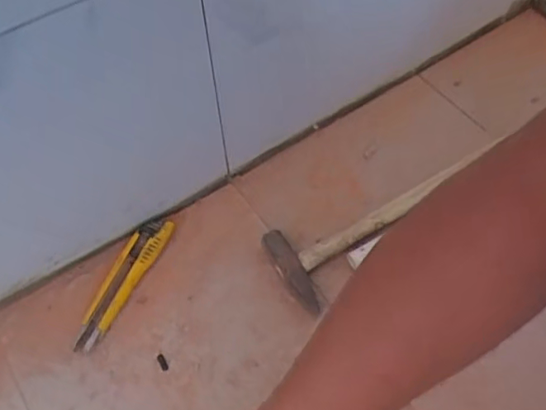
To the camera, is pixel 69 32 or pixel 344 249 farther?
pixel 344 249

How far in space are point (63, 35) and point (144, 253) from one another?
10.01 inches

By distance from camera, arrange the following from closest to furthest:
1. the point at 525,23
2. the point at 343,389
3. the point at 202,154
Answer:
the point at 343,389 → the point at 202,154 → the point at 525,23

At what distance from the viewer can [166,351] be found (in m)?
0.546

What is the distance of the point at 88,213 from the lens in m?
0.556

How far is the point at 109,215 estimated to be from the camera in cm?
57.5

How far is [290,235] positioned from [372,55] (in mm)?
309

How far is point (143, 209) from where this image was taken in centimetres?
59.7

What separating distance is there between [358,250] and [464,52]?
363mm

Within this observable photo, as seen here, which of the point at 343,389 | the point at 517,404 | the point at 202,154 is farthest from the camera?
the point at 202,154

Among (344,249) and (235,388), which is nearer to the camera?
(235,388)

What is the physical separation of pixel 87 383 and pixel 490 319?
1.330 ft

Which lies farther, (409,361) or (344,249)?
(344,249)

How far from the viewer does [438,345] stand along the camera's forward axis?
0.287 meters

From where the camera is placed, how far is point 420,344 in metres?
0.287

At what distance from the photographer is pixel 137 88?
0.510m

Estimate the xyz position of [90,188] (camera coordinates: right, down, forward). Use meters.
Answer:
(-0.183, -0.017, 0.545)

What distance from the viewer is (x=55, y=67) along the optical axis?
1.450 ft

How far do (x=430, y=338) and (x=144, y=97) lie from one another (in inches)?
14.05

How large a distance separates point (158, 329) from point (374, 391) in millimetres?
313

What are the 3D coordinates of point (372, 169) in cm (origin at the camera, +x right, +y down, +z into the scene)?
(12.2, -4.4, 66.6)

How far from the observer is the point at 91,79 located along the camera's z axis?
485 millimetres

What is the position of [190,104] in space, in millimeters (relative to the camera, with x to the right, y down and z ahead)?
(-83, -101, 549)
